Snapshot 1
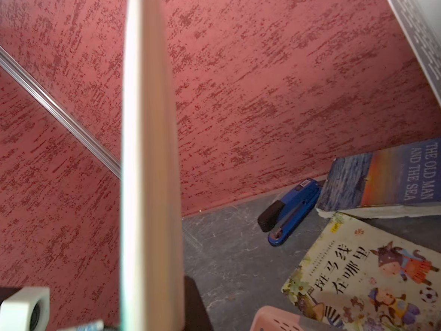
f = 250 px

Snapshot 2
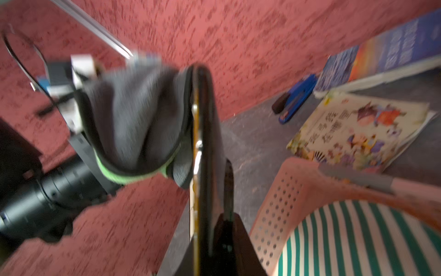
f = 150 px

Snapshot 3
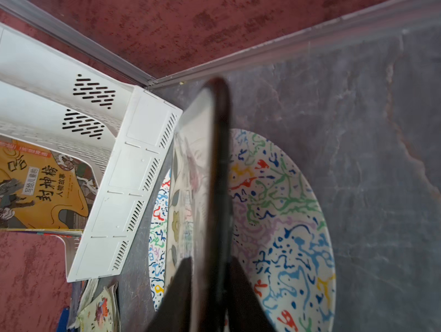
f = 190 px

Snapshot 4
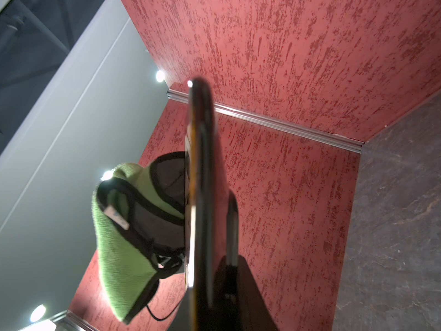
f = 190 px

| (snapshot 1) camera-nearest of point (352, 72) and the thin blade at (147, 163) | the thin blade at (147, 163) |
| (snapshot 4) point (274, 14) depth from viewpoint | 46.1 cm |
